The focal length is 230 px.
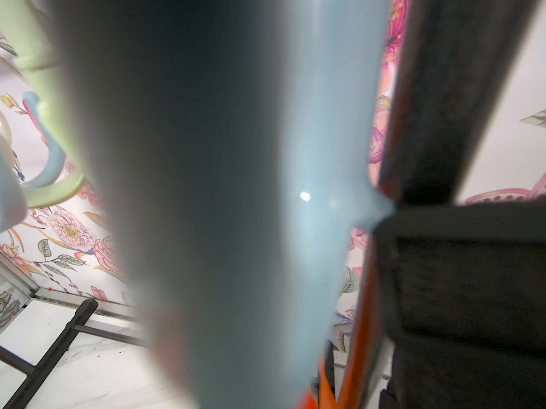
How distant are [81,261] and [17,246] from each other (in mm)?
201

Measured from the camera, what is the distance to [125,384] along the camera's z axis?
0.42 metres

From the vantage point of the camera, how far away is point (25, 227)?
17.51 inches

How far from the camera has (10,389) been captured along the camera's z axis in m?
0.43

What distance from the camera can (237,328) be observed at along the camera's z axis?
115 millimetres

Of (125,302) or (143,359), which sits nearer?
(143,359)

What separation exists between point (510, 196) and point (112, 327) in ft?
2.33

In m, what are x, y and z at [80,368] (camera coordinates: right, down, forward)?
(-0.408, 0.325, 0.447)

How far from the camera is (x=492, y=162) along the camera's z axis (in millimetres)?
226

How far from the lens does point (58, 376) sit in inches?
17.24

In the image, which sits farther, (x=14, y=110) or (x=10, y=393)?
(x=10, y=393)

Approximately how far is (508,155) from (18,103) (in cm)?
55.9

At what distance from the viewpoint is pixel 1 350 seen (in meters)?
0.37

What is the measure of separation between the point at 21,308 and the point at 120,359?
416 mm

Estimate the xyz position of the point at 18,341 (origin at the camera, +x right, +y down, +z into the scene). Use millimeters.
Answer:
(-626, 317, 499)

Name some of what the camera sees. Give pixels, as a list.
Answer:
- light-blue hook (314, 177)

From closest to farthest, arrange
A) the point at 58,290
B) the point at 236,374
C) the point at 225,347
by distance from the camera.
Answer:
the point at 236,374, the point at 225,347, the point at 58,290

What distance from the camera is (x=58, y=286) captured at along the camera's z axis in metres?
0.59
